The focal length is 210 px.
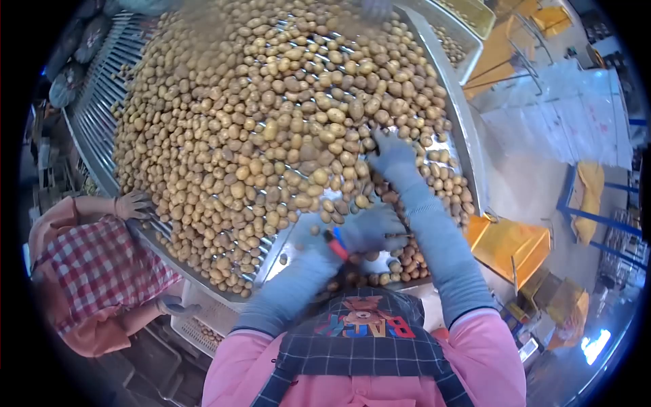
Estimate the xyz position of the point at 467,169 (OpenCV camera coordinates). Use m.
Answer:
(0.356, -0.075, 0.490)

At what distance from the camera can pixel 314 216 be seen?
504 millimetres

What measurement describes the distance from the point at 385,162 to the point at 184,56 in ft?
1.954

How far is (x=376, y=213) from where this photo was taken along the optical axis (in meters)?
0.403

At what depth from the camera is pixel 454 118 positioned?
1.486ft

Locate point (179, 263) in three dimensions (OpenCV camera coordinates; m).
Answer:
(-0.496, 0.211, 0.489)

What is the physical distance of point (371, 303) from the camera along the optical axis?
0.336 meters

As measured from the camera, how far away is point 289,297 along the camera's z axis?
13.28 inches

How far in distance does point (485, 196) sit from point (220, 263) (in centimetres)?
77.4

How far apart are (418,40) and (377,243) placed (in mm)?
521

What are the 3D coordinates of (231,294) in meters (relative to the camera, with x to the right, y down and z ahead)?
(-0.320, 0.297, 0.519)

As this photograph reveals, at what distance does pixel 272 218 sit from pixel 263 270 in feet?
0.578

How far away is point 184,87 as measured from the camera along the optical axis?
1.255 ft

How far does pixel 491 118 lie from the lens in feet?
4.115

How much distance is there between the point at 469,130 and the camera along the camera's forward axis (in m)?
0.444

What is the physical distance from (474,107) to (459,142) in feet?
4.261

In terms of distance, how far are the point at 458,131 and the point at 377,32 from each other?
34.1 centimetres

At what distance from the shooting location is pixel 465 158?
48.1cm
